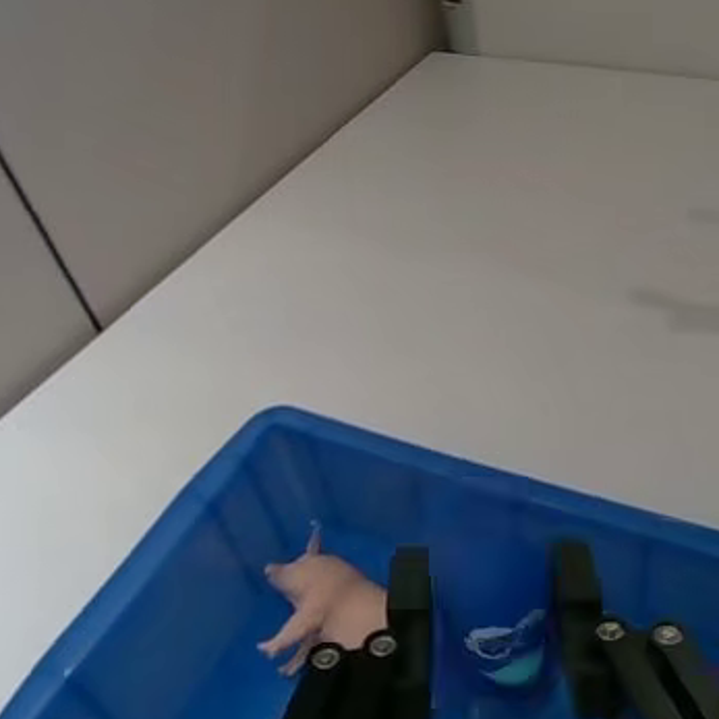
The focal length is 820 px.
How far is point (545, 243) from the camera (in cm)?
53.2
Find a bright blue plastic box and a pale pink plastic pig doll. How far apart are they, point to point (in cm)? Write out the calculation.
Bright blue plastic box: pixel (152, 705), depth ≈ 30.2 cm
Pale pink plastic pig doll: pixel (340, 606), depth ≈ 31.6 cm
Offset across the image ≈ 7.6 cm
Depth offset = 31.6 - 30.2 = 1.4 cm
Total distance = √(offset across the image² + depth offset²) = √(7.6² + 1.4²) = 7.7 cm
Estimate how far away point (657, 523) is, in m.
0.278
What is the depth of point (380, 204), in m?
0.597
